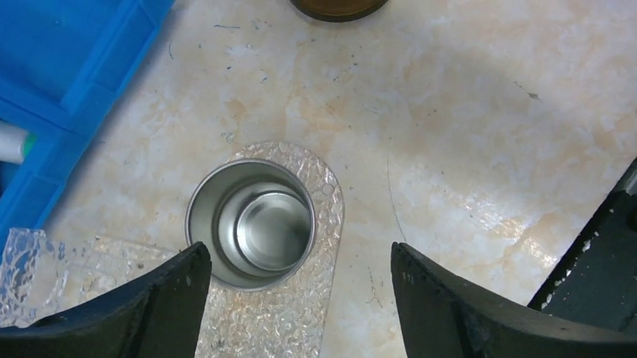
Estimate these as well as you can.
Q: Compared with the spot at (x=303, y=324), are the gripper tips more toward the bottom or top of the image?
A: top
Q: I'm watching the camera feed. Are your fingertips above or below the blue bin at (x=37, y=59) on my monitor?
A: below
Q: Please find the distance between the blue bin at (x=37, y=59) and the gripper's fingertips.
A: 35.1cm
